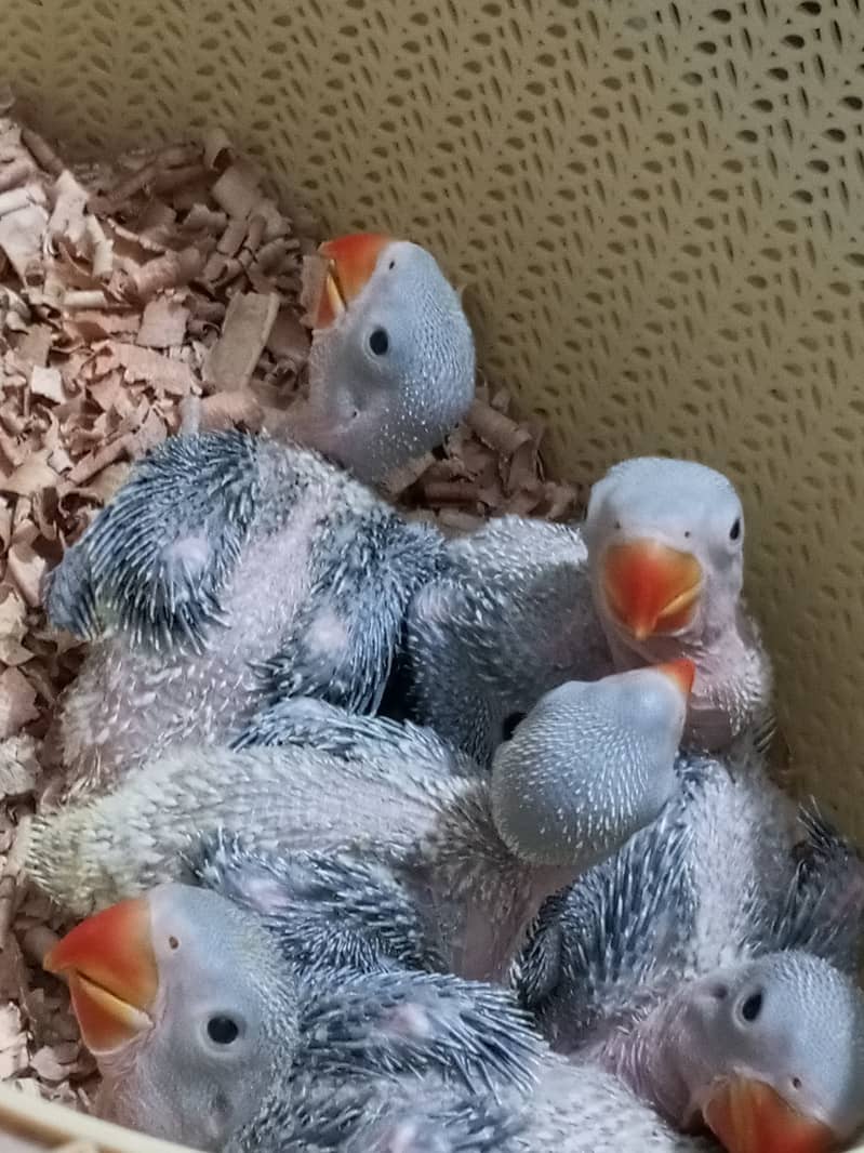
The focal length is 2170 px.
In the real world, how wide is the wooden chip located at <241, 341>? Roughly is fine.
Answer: about 1 centimeter
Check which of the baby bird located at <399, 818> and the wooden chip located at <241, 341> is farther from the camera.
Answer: the wooden chip
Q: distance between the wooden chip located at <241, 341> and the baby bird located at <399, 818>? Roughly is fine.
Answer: about 13 centimeters
